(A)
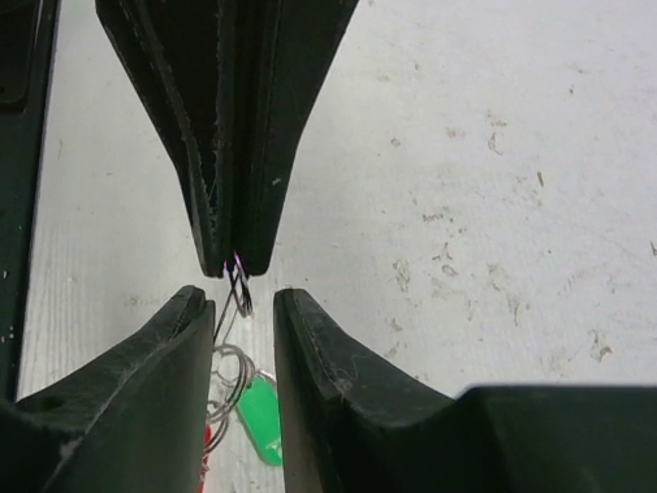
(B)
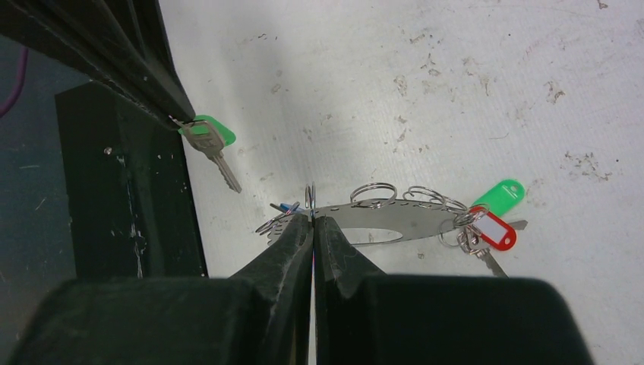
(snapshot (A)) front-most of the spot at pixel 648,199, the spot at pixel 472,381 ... spot at pixel 472,381
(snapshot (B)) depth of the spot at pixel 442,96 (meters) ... 0.31
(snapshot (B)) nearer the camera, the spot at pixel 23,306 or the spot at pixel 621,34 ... spot at pixel 621,34
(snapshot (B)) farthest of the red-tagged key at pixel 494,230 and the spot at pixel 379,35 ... spot at pixel 379,35
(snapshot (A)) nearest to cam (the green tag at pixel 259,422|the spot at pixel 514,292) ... green tag at pixel 259,422
